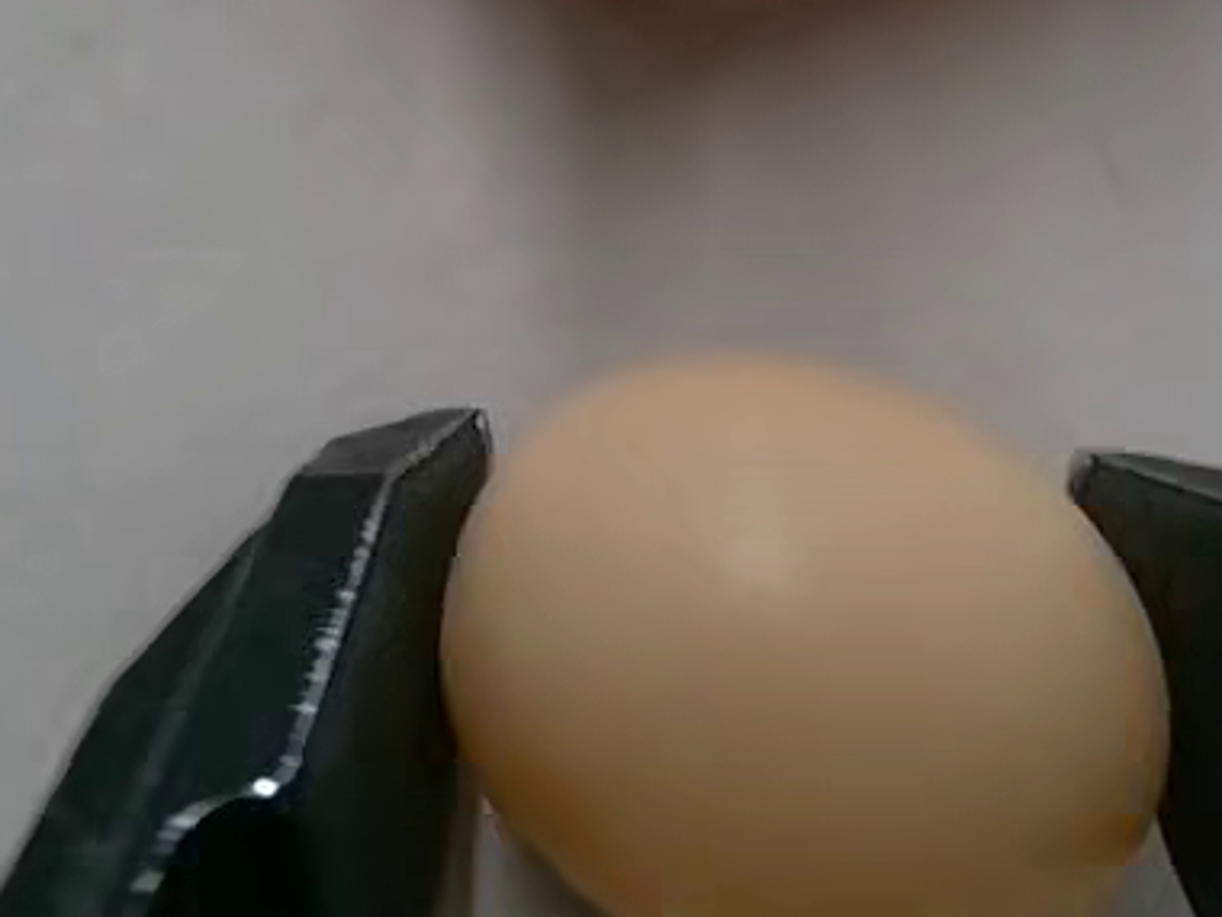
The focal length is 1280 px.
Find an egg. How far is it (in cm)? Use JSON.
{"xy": [802, 674], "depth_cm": 7.0}
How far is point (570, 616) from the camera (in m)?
0.07
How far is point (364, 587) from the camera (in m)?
0.07
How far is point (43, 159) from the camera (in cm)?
10.1
